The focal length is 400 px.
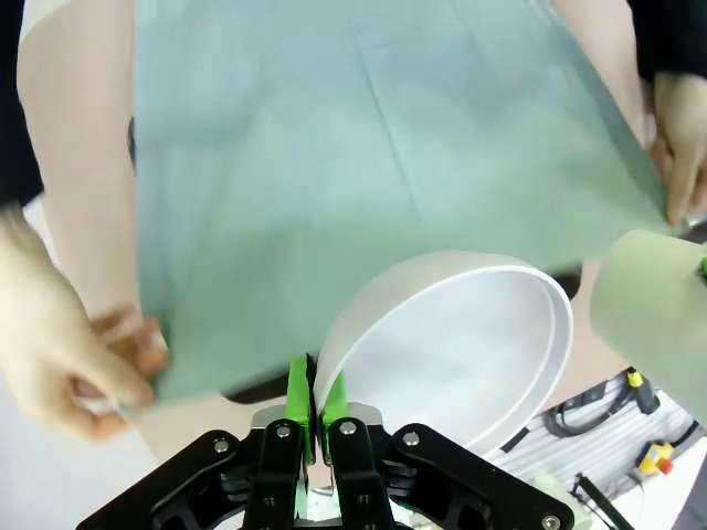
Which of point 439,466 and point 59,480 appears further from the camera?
point 59,480

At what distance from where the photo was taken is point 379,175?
313mm

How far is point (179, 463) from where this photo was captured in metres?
0.092

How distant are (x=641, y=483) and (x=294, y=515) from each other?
1115 mm

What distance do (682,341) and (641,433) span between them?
941mm

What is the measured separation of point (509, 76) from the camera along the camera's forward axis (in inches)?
12.26

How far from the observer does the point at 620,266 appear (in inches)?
5.50

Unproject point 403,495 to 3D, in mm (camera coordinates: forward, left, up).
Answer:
(100, -16, -62)

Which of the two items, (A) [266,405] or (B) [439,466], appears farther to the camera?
(A) [266,405]

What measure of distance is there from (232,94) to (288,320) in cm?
19.2

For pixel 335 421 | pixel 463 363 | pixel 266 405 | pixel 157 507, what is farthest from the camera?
pixel 266 405

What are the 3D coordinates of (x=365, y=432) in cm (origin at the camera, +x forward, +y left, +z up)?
(10.4, -0.5, -4.3)

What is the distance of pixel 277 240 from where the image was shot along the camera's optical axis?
0.311 metres

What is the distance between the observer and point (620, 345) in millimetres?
139

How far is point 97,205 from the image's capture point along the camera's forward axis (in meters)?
0.325

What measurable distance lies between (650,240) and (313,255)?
233mm

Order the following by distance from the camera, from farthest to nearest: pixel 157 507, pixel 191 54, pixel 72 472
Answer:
1. pixel 72 472
2. pixel 191 54
3. pixel 157 507

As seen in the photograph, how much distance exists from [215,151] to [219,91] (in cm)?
5.3

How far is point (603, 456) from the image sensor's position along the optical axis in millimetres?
721

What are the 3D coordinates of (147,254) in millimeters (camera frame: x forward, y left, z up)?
(311, 167, 16)

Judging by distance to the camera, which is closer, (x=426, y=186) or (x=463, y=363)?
(x=463, y=363)

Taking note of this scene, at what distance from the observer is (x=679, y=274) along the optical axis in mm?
110

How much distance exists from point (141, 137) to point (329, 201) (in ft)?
0.563
